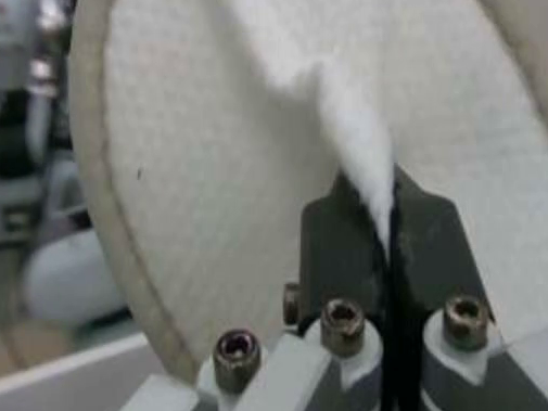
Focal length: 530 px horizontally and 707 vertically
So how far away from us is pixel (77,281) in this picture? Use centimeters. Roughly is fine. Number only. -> 112
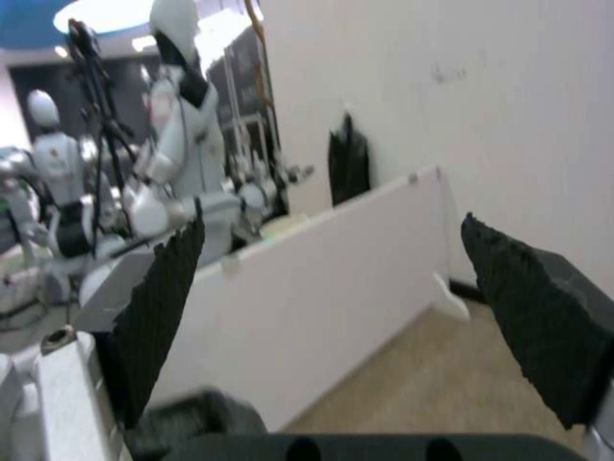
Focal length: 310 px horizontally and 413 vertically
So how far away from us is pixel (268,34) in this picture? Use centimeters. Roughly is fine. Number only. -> 197
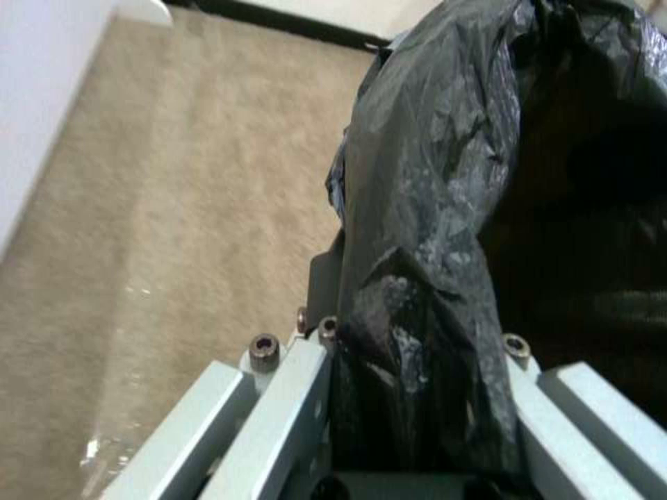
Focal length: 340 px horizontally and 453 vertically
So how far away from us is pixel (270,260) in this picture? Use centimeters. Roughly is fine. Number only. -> 58
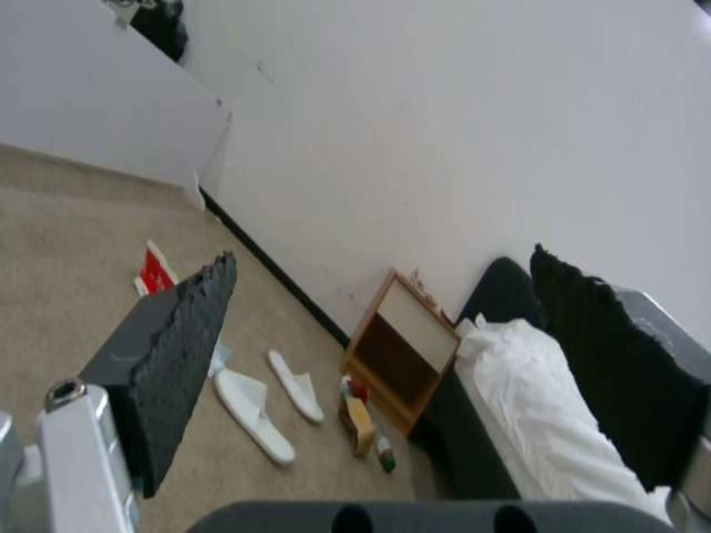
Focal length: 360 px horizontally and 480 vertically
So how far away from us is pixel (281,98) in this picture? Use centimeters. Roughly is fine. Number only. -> 197
